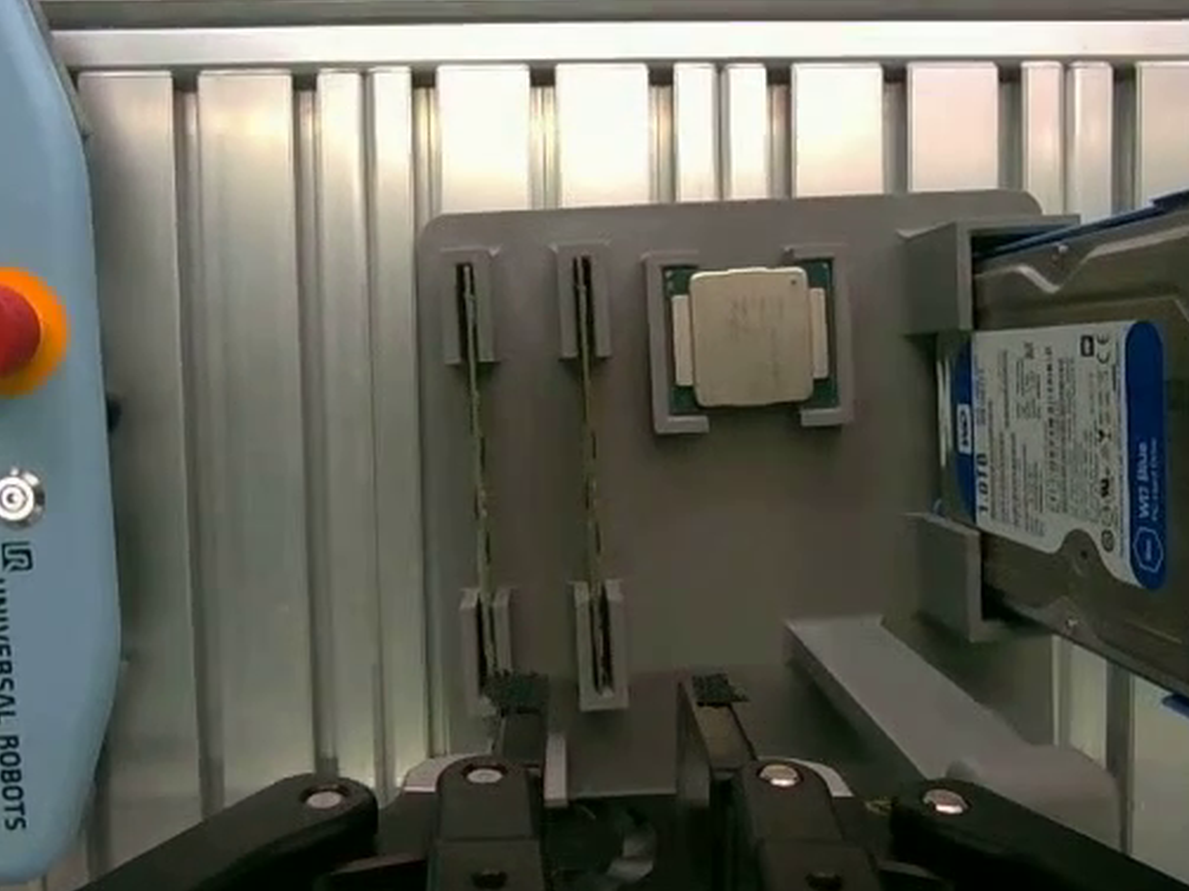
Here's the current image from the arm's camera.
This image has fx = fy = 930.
Q1. How broad is the square silver processor at (752, 315)?
(A) 2.3 cm
(B) 0.9 cm
(C) 3.8 cm
(D) 1.4 cm
A1. (C) 3.8 cm

